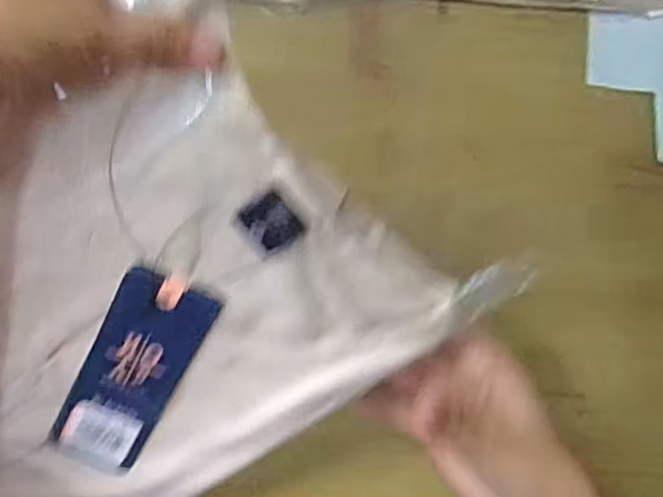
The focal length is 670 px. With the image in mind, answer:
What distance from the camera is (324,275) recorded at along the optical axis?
29.7 centimetres

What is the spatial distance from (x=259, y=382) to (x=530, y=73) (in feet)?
1.118

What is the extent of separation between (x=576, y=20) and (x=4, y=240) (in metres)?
0.465

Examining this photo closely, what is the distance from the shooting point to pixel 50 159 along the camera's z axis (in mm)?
251

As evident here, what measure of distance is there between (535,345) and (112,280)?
30.0 cm

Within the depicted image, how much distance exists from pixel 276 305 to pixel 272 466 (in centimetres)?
13.5

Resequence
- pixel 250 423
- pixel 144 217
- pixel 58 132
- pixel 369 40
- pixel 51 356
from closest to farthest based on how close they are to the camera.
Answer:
pixel 58 132, pixel 144 217, pixel 51 356, pixel 250 423, pixel 369 40

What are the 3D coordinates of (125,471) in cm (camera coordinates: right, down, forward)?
(-10.7, 11.8, 33.2)

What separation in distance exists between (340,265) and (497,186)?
250 millimetres

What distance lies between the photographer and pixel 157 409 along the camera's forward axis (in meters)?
0.318

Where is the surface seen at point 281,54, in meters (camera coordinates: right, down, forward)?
(-0.041, -0.145, 0.510)

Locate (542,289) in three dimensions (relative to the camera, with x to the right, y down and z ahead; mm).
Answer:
(132, 28, 493)

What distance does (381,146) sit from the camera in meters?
0.504

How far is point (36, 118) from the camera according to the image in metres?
0.240

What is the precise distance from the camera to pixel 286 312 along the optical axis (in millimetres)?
307

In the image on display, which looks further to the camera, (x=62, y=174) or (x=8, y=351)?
(x=8, y=351)

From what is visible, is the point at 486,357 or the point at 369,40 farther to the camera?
the point at 369,40

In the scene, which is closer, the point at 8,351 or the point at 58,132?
the point at 58,132

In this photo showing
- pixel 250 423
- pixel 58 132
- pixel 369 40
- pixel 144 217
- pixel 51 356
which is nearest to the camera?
pixel 58 132

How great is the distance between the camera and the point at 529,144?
52.4cm

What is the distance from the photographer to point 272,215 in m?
0.272

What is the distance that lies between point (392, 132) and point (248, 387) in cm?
25.2

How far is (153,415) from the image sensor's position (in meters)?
0.319
